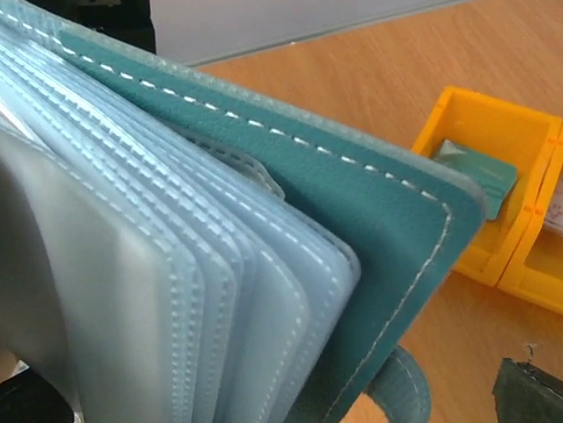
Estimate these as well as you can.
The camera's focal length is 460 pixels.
Q1. Compared with the point at <264, 2>, is the point at <450, 130> closer to the camera?
[1] No [2] Yes
A1. [2]

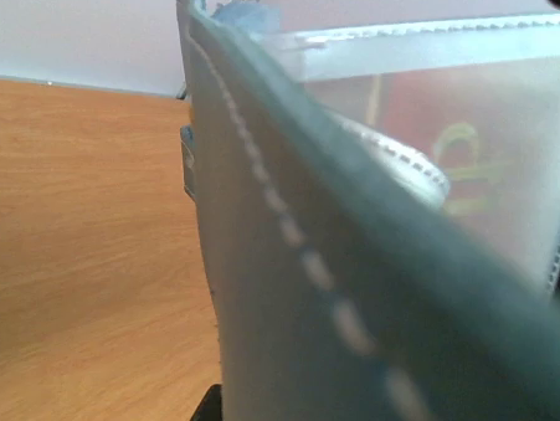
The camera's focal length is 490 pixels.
Q2. Compared with the point at <189, 229>, is the point at <142, 296> closer to the camera?
[1] No [2] Yes
A2. [2]

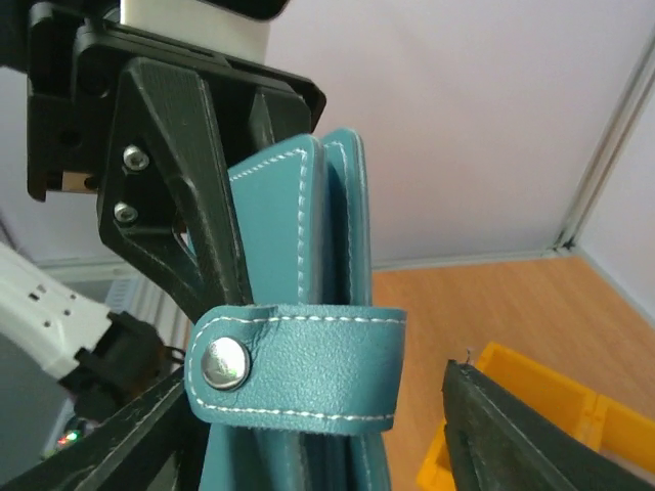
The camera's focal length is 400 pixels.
Q3. Compared with the point at <287, 57>, is the point at <288, 369> closer to the camera?
[1] Yes [2] No
A3. [1]

